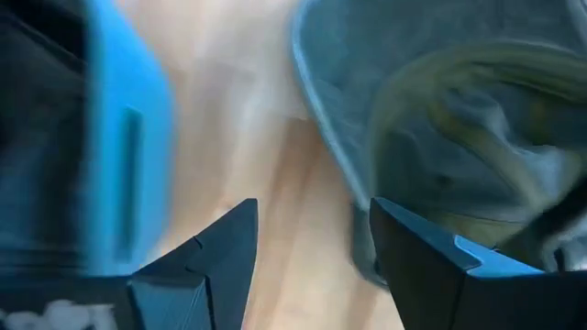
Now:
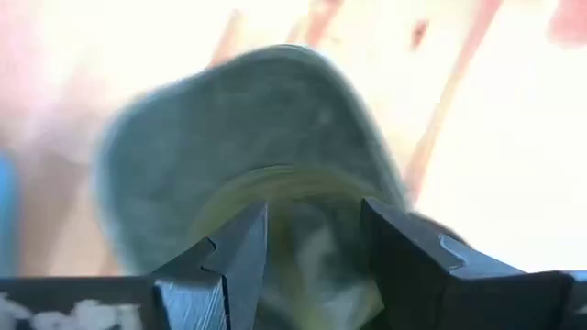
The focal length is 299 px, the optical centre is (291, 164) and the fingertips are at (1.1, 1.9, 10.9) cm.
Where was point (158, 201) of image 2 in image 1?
[340, 89]
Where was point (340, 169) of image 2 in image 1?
[513, 37]
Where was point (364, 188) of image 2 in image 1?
[547, 49]
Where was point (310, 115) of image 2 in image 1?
out of view
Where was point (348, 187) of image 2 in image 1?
[521, 56]
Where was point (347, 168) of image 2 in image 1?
[525, 30]
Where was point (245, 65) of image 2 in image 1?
out of view
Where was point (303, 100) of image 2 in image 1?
out of view
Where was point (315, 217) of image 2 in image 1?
[486, 99]
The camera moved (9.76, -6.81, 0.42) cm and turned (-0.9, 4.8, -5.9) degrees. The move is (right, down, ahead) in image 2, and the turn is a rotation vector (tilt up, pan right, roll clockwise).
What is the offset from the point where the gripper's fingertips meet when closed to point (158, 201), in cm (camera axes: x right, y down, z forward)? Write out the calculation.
Same point in image 1: (340, 89)
Lens distortion: small
With the camera's turn undone = (340, 89) rotated by (0.9, -4.8, 5.9) degrees = (322, 89)
Parallax in x = 322 - 158 = 164 px
Pixels from centre = 322 - 291 = 31 px
Depth = (focal length * move right - pixels from centre * move ahead) / parallax = (299 * 9.76 - 31 * 0.42) / 164 = (2918.24 - 13.02) / 164 = 2905.22 / 164 = 17.7 cm
Right of the camera = (x - centre x) * depth / focal length = (158 - 291) * 17.7 / 299 = -7.9 cm
Down from the camera = (y - centre y) * depth / focal length = (201 - 164) * 17.7 / 299 = 2.2 cm
Offset = (right, down, depth) - fingertips = (-7.9, 2.2, 17.7) - (1.1, 1.9, 10.9) = (-9.0, 0.3, 6.8) cm
Between the fingers? no
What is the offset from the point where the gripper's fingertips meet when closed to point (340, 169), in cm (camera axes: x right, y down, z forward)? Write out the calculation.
Same point in image 1: (513, 37)
Lens distortion: small
With the camera's turn undone = (513, 37) rotated by (0.9, -4.8, 5.9) degrees = (489, 60)
Parallax in x = 489 - 340 = 149 px
Pixels from centre = 489 - 291 = 198 px
Depth = (focal length * move right - pixels from centre * move ahead) / parallax = (299 * 9.76 - 198 * 0.42) / 149 = (2918.24 - 83.16) / 149 = 2835.08 / 149 = 19.0 cm
Right of the camera = (x - centre x) * depth / focal length = (340 - 291) * 19.0 / 299 = 3.1 cm
Down from the camera = (y - centre y) * depth / focal length = (169 - 164) * 19.0 / 299 = 0.3 cm
Offset = (right, down, depth) - fingertips = (3.1, 0.3, 19.0) - (1.1, 1.9, 10.9) = (2.0, -1.6, 8.1) cm
Between the fingers? no
